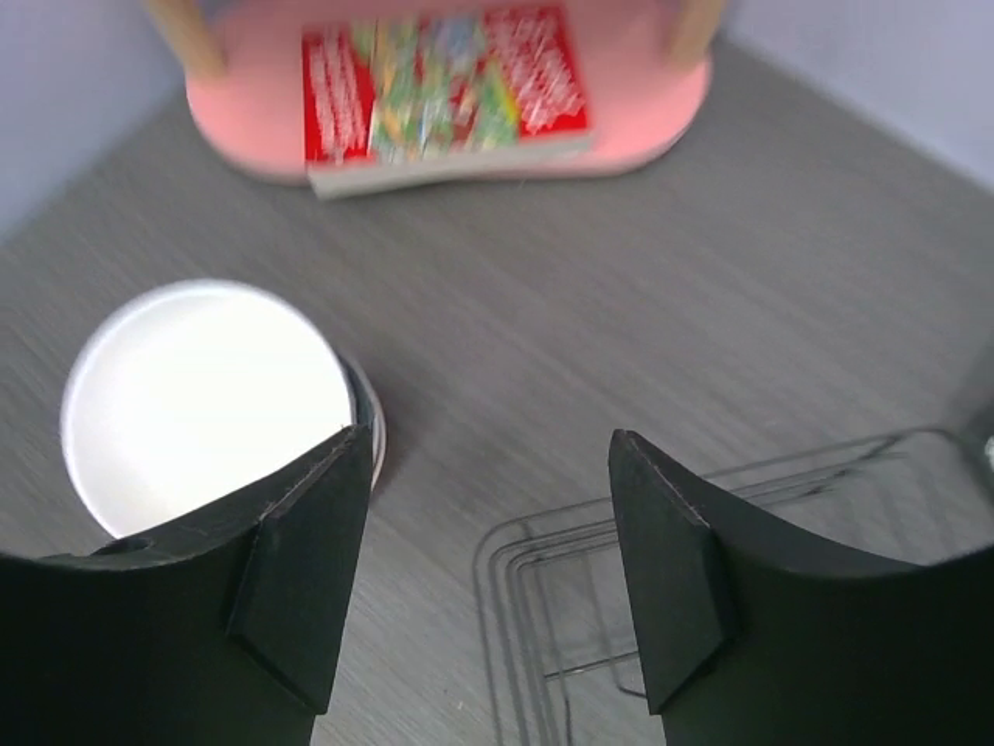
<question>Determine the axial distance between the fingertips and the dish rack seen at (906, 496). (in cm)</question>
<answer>10.7 centimetres</answer>
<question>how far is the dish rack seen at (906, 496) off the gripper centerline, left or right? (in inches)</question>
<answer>10.4 inches to the right</answer>
